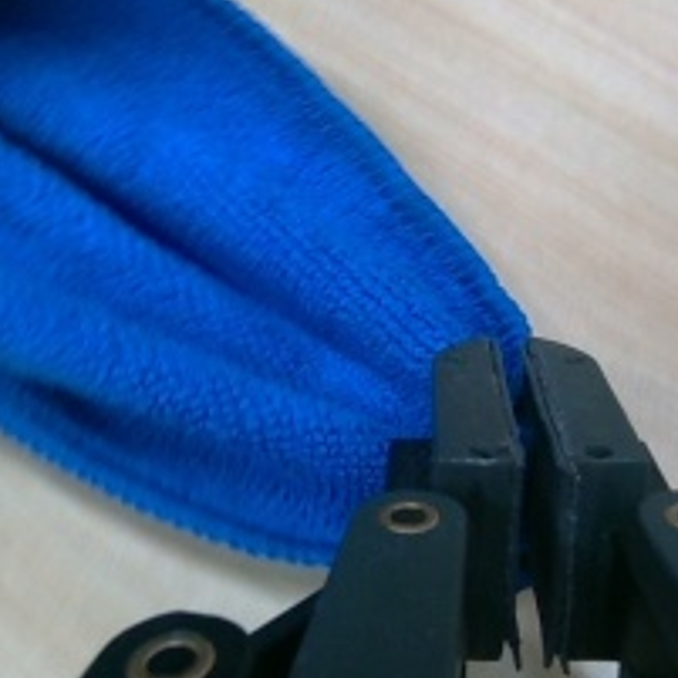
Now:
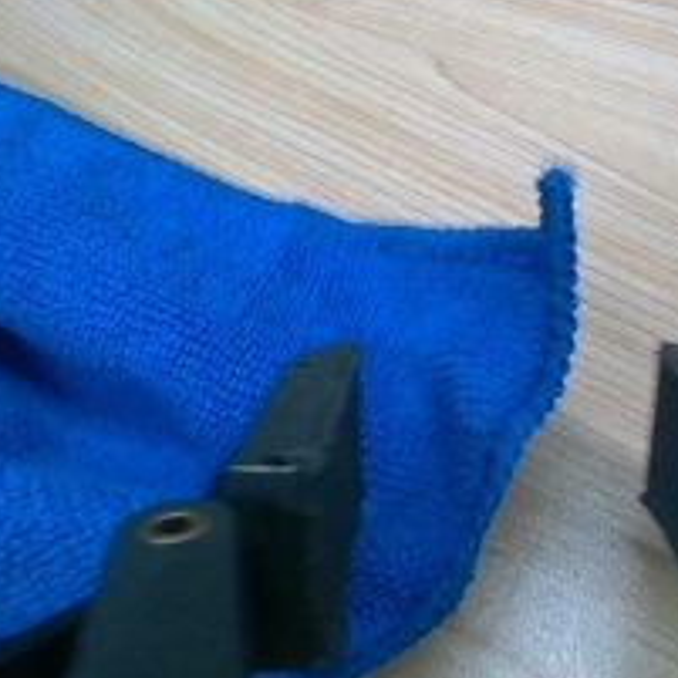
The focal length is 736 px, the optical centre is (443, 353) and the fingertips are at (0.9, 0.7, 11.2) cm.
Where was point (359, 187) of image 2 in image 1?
[423, 77]
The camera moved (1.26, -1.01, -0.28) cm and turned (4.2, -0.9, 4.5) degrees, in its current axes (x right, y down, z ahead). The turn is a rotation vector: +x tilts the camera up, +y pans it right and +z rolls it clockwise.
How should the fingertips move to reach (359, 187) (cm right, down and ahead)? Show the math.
Same point in image 1: (423, 77)
Lens distortion: small
Corrected for the turn = (423, 77) rotated by (-4.2, 0.9, -4.5) degrees = (416, 139)
Shift in x = 416 - 359 = 57 px
Pixels from centre = 416 - 443 = -27 px
Depth = (focal length * move right - pixels from centre * move ahead) / shift = (736 * 1.26 - (-27) * (-0.28)) / 57 = (927.36 - 7.56) / 57 = 919.8 / 57 = 16.1 cm
Right of the camera = (x - centre x) * depth / focal length = (359 - 443) * 16.1 / 736 = -1.8 cm
Down from the camera = (y - centre y) * depth / focal length = (187 - 353) * 16.1 / 736 = -3.6 cm
From the fingertips = (right, down, depth) - fingertips = (-1.8, -3.6, 16.1) - (0.9, 0.7, 11.2) = (-2.7, -4.3, 4.9) cm
Between the fingers? no
